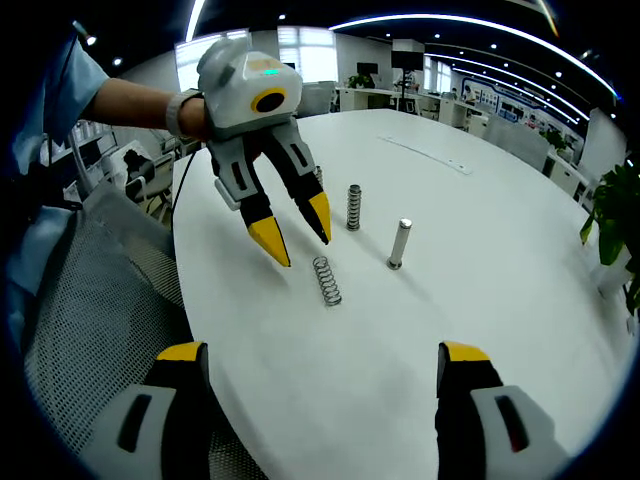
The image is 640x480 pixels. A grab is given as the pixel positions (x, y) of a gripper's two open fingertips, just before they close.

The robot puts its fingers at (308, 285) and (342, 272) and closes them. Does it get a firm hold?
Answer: Yes

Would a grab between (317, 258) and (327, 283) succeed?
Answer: No

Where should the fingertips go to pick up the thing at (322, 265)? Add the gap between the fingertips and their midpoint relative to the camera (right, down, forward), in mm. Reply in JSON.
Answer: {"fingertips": [[311, 283], [339, 275]], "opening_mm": 30, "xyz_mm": [1, 33, 214]}

